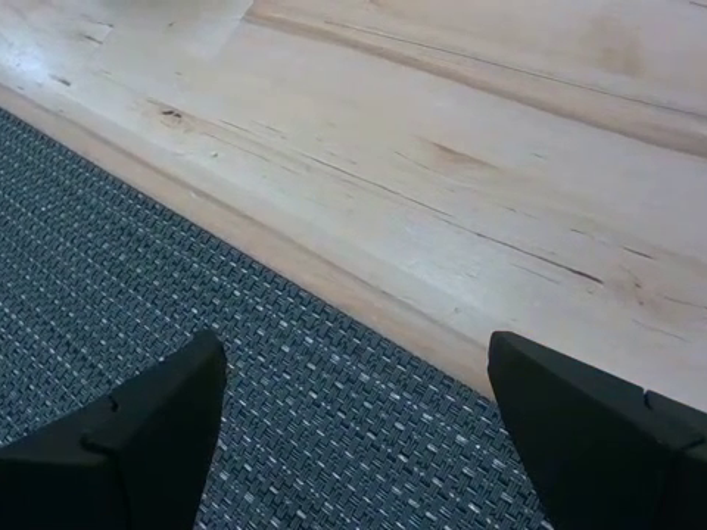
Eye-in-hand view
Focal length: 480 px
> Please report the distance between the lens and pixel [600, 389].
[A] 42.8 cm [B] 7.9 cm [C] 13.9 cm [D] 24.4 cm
B
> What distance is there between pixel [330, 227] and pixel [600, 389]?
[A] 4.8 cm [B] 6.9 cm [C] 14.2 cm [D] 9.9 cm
D
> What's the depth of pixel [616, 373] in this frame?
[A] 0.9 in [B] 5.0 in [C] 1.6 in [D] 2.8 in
B
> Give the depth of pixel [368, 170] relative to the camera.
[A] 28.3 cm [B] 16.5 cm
B
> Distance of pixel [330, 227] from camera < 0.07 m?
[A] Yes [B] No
B
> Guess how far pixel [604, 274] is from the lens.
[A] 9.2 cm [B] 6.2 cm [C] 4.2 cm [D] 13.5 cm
D
